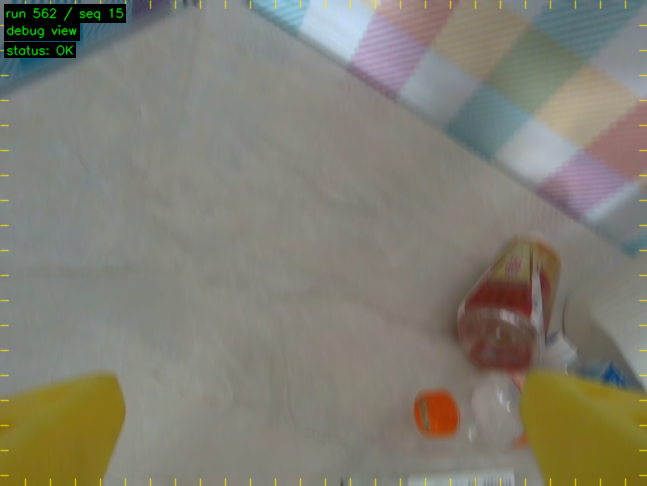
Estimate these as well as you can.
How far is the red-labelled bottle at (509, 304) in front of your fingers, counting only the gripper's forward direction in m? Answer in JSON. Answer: {"value_m": 0.206}
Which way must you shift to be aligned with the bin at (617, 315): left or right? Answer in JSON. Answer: {"value": "right"}
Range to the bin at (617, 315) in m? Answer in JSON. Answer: {"value_m": 0.390}
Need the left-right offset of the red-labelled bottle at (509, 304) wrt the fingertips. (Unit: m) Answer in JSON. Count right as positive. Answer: {"right_m": 0.159}
